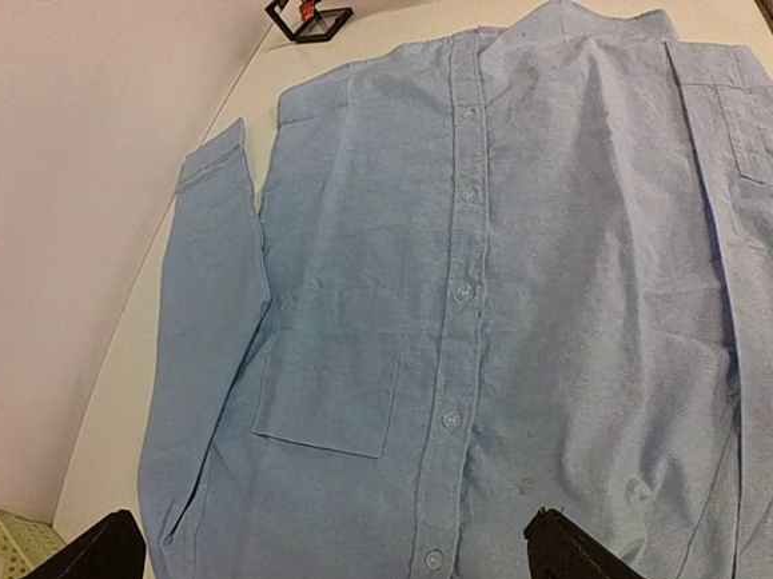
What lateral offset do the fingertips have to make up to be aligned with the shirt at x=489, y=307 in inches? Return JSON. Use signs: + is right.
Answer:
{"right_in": 4.1}
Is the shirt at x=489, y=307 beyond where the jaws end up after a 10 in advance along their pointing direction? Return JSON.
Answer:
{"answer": false}
